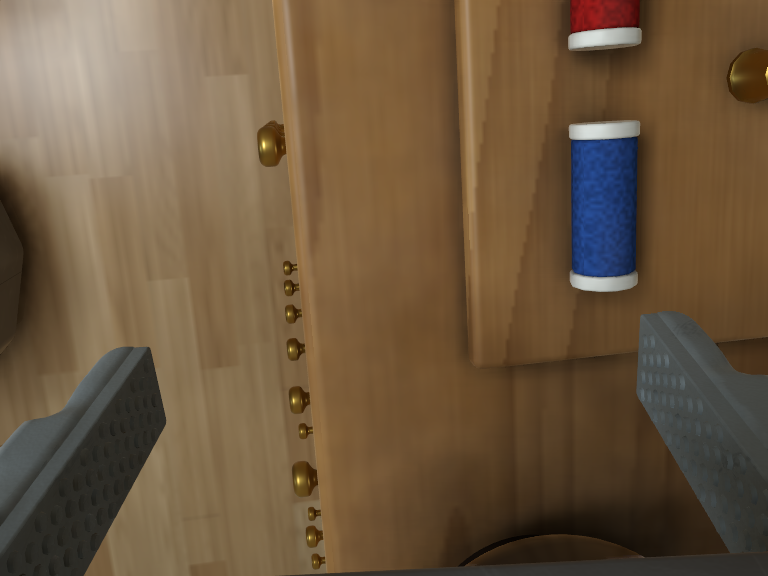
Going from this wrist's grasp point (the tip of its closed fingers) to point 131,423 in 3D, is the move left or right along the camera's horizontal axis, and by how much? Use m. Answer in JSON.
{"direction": "left", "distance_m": 0.053}

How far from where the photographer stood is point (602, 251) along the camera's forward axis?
0.811 feet

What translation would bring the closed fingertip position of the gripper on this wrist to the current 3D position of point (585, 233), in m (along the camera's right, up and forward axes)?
(0.066, 0.036, 0.086)

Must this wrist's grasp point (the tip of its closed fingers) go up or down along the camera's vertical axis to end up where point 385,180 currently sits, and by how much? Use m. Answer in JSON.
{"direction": "up", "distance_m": 0.057}

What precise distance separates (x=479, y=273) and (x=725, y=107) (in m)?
0.11

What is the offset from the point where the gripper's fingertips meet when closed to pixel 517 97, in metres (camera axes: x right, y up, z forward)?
(0.043, 0.083, 0.089)

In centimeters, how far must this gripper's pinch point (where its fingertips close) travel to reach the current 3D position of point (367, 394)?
12.1

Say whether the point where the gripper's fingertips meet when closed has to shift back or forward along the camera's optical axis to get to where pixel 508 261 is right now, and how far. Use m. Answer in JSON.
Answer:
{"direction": "forward", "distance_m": 0.102}

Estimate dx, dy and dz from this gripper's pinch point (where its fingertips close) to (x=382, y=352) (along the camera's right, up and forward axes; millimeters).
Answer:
(-3, -6, 116)

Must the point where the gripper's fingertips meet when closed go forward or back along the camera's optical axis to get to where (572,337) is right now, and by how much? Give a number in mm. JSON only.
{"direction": "forward", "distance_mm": 112}

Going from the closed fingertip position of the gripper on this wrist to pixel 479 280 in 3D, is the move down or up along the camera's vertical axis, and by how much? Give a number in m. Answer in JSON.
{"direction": "up", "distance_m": 0.021}

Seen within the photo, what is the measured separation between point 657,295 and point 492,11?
120mm

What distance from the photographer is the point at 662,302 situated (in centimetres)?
27.7

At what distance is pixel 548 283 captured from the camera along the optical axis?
0.27 m

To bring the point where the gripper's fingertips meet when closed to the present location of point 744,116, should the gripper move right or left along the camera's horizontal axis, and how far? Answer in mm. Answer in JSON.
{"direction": "right", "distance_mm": 127}

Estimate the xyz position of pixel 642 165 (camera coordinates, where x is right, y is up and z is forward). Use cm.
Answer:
(9.3, 4.4, 26.4)

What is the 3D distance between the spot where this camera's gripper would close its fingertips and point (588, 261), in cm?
11.4

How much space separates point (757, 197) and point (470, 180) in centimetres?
10.9

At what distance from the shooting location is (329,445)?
0.28 meters

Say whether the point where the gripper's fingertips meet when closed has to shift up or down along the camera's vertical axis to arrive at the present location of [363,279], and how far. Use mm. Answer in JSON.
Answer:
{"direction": "up", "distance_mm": 21}
